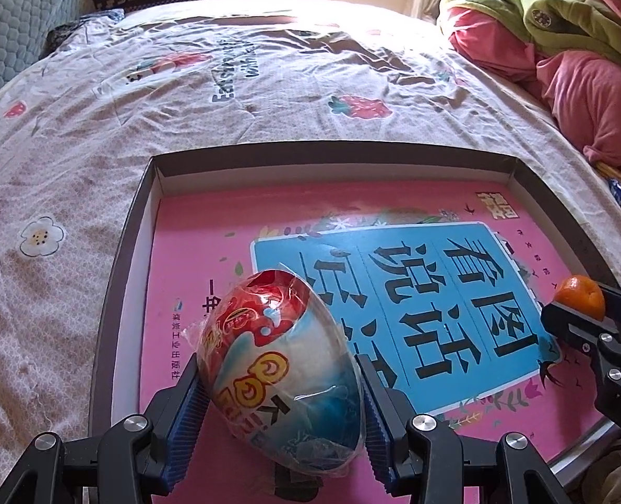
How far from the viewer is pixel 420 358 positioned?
0.140 metres

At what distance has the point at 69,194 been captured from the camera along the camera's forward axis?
0.182 metres

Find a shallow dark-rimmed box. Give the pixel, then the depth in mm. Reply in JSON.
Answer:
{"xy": [331, 152], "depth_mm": 216}

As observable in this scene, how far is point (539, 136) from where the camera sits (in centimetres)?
37.8

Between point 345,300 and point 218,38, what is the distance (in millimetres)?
534

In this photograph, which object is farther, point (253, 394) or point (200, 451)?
point (200, 451)

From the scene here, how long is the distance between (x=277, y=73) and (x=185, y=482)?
0.408 m

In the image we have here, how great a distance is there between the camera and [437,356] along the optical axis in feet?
0.463

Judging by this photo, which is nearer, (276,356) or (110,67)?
(276,356)

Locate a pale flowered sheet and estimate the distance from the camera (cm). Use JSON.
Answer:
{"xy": [27, 192], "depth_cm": 17.8}

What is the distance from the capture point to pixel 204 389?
97 millimetres

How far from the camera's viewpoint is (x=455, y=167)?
24.0cm

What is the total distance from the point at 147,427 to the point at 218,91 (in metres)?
0.335

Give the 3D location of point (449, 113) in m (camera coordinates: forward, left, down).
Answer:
(0.362, -0.181, -0.181)

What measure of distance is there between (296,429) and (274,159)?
17.3 cm

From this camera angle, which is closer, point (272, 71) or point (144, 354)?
point (144, 354)

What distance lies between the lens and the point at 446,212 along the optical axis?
8.53 inches

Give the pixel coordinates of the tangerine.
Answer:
(579,296)

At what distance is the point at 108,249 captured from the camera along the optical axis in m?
0.165

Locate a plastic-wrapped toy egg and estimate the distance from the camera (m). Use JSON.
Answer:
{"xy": [283, 373], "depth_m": 0.081}

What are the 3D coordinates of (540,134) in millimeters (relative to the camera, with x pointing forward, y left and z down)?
(380, -356, -187)
